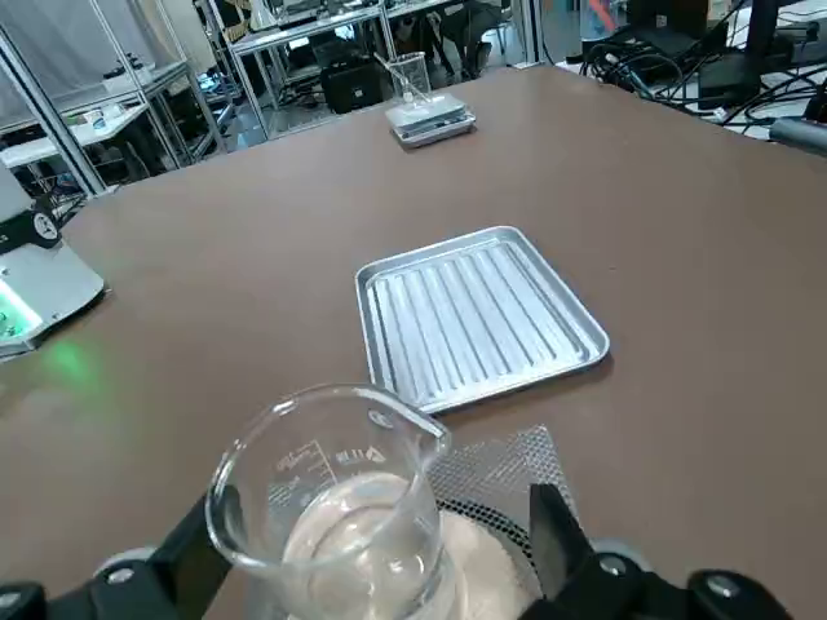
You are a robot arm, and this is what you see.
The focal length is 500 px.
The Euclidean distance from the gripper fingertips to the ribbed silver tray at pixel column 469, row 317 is 34 centimeters.
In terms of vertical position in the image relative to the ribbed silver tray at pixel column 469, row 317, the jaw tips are further down.
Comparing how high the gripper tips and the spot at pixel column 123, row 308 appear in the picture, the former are lower.
